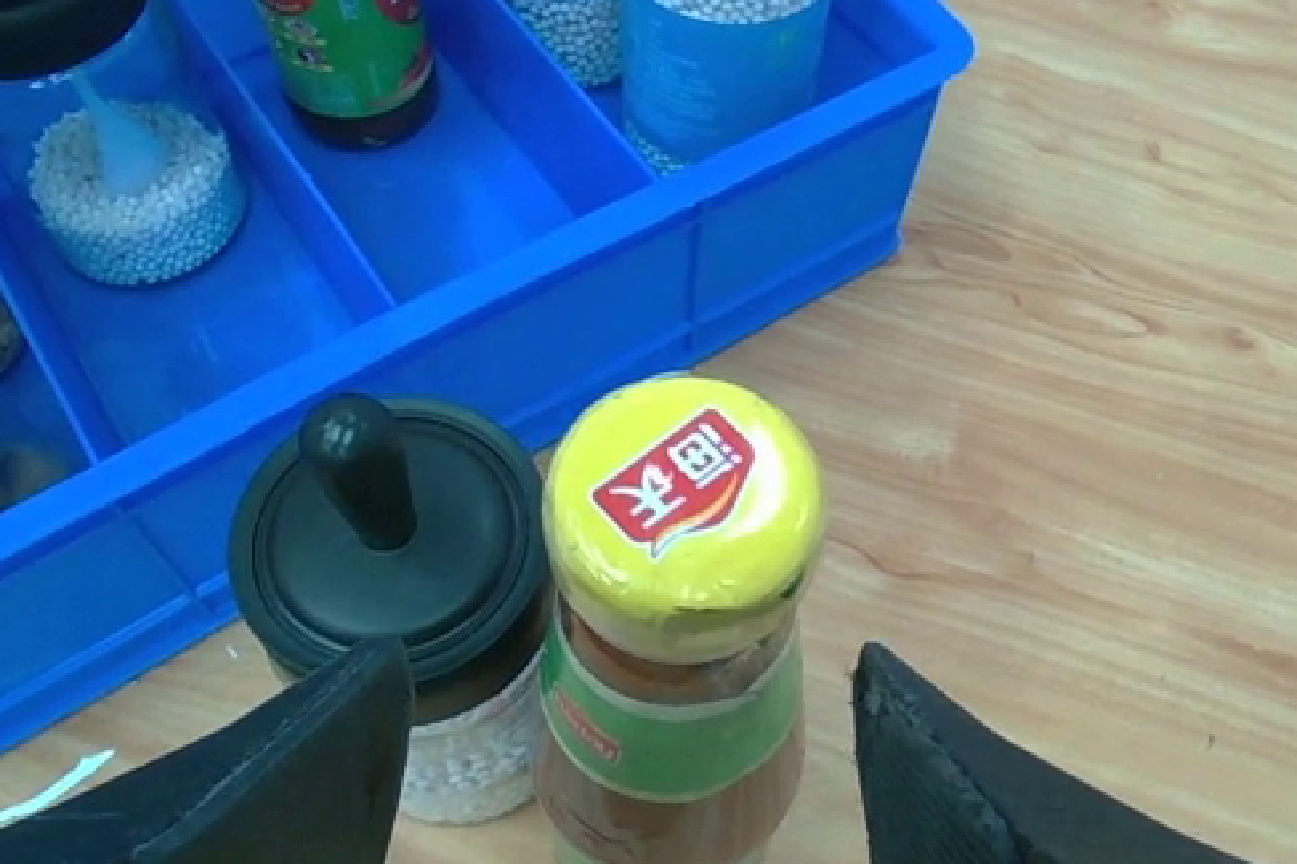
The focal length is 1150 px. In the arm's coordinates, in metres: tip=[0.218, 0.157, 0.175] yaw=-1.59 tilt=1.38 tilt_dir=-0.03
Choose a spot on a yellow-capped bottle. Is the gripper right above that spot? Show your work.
Yellow-capped bottle: pixel (687, 490)
Spot straight below the gripper: (619, 674)
Offset right in the image ≈ 0.009 m
Offset up in the image ≈ 0.010 m
Image right, in the arm's axes = (cos(yaw), sin(yaw)) = (cos(-1.59), sin(-1.59)) = (-0.019, -1.000)
Image up, in the arm's axes = (-sin(yaw), cos(yaw)) = (1.000, -0.019)
Move = offset right × image right + offset up × image up = 0.009 × (-0.019, -1.000) + 0.010 × (1.000, -0.019) = (0.010, -0.009) m
Target = tip + move = (0.218, 0.157) + (0.010, -0.009) = (0.228, 0.148) m
Distance to move = √(0.010² + (-0.009)²) = 0.013 m
Lined up (within 0.02 m)? 0.013 < 0.02, so yes
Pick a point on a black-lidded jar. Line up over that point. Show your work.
Black-lidded jar: pixel (389, 546)
Spot straight below the gripper: (619, 674)
Offset right in the image ≈ -0.044 m
Offset up in the image ≈ 0.044 m
Image right, in the arm's axes = (cos(yaw), sin(yaw)) = (cos(-1.59), sin(-1.59)) = (-0.019, -1.000)
Image up, in the arm's axes = (-sin(yaw), cos(yaw)) = (1.000, -0.019)
Move = offset right × image right + offset up × image up = -0.044 × (-0.019, -1.000) + 0.044 × (1.000, -0.019) = (0.045, 0.043) m
Target = tip + move = (0.218, 0.157) + (0.045, 0.043) = (0.263, 0.200) m
Distance to move = √(0.045² + 0.043²) = 0.062 m
Lined up before the move (within 0.02 m)? 0.062 ≥ 0.02, so no
